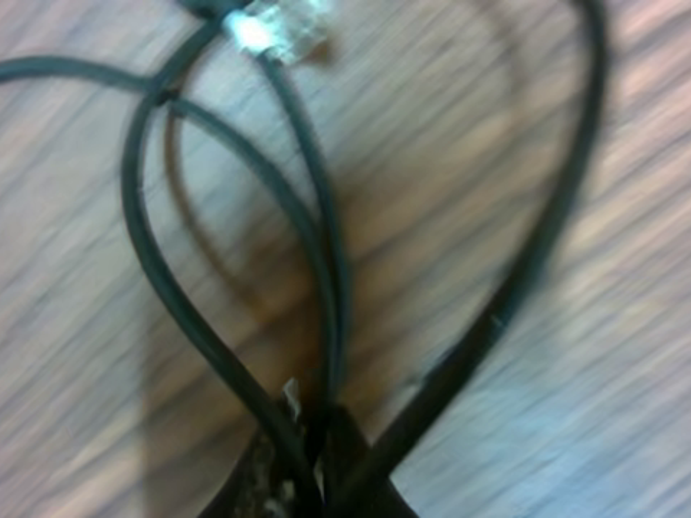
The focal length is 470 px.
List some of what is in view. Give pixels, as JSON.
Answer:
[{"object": "pale-plugged thin black cord", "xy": [147, 246]}]

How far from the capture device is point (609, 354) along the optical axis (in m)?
0.10

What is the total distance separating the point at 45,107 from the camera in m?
0.09

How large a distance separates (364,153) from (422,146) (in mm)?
11

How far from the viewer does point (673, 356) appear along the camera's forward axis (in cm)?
10.0

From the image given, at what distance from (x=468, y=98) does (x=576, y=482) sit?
0.277 ft

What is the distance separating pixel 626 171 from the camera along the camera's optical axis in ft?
0.31

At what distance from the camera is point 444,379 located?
0.322ft

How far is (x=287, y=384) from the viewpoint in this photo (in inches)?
3.84

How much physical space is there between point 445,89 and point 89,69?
0.07 metres

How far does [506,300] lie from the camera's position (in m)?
0.10

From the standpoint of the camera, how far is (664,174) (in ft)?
0.31

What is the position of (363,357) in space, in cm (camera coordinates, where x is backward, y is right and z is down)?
(-9.7, 0.4, 2.0)

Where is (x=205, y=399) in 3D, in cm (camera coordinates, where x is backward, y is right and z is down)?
(-9.7, -3.0, 3.0)
